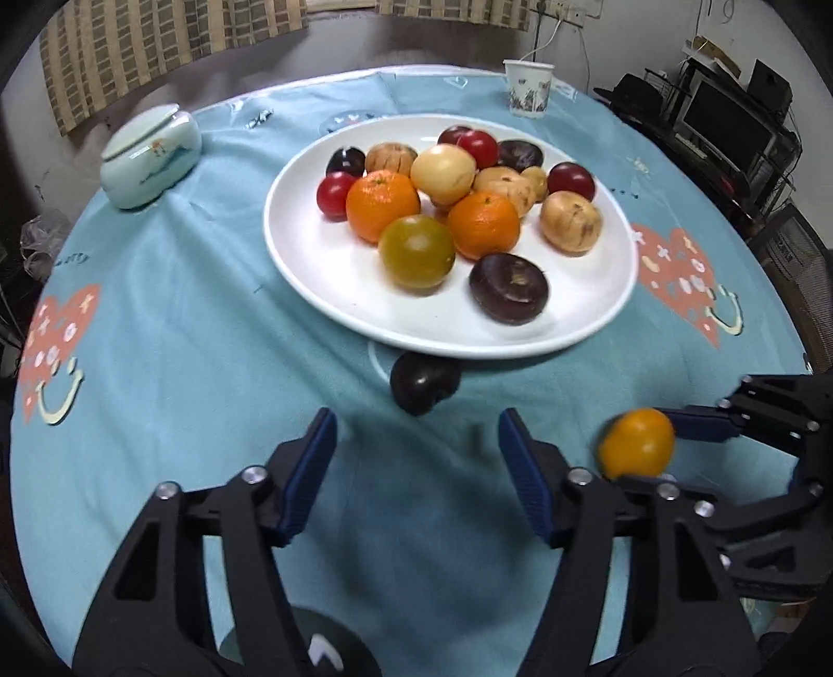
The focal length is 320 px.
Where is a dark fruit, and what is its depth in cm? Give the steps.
Position in the image: (510, 287)
Edges: (472, 270), (544, 306)
Apparent size = √((544 - 472)² + (306 - 270)²) = 80 px
Real size ≈ 4.3 cm
Depth = focal length × real size / apparent size = 320 × 4.3 / 80 = 17.2 cm
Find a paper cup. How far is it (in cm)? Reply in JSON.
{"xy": [530, 78], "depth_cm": 30.3}
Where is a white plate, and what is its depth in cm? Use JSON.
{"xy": [337, 271], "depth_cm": 17.9}
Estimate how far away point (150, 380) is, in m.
0.143
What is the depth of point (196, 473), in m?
0.122
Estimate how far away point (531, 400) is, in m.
0.154
